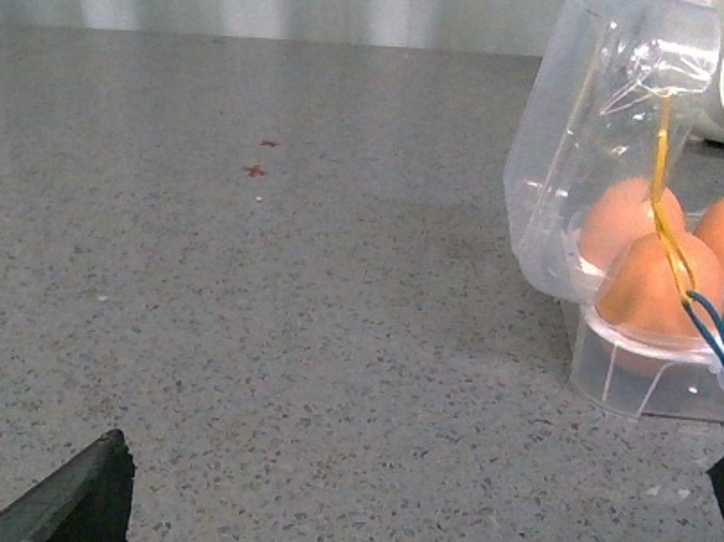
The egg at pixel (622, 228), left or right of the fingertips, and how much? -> The lateral move that lines the hand up with the egg at pixel (622, 228) is 8.6 cm right.
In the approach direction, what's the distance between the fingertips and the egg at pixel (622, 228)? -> For the fingertips to be even with the egg at pixel (622, 228), the arm must advance 16.0 cm.
